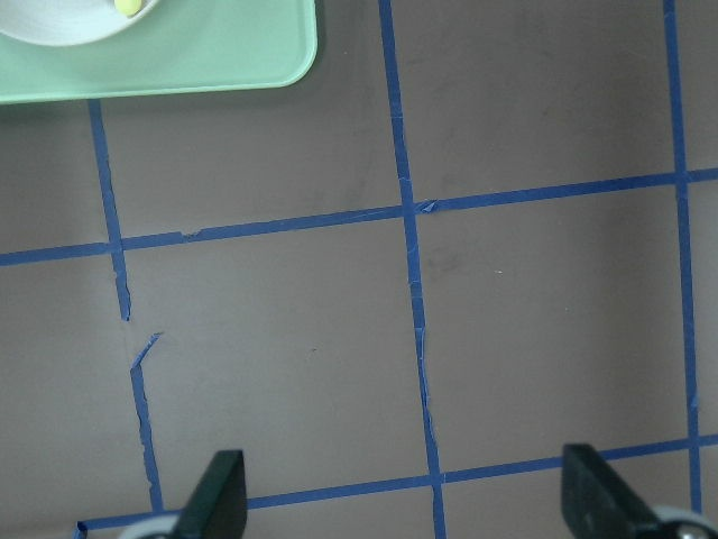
### What's the forward offset of the plate at (53, 23) from the fingertips along the tool axis? Report lengths in mm. No need to be exact.
268

### What's the forward offset of the rectangular mint-green tray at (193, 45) from the fingertips along the tool axis? Report lengths in mm. No need to be exact.
277

### What's the lateral misalignment of the rectangular mint-green tray relative to the jaws? Report lengths in mm. No need to be exact. Count right as positive.
-149

### My fingers vs the plate at (53, 23): how far apart, left to right? Report lengths in mm. No need to be exact. Positive means right.
-257

### Relative to the claw's center line in the wrist camera, how far up or down is the rectangular mint-green tray? Report lengths in mm. No need to be exact. Positive means down.
-210

